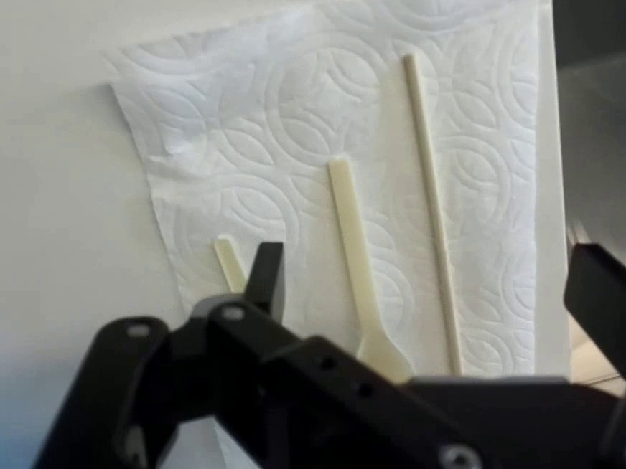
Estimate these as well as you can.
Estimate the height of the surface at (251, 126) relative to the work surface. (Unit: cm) 0.0 cm
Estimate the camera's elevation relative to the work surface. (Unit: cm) 23.1 cm
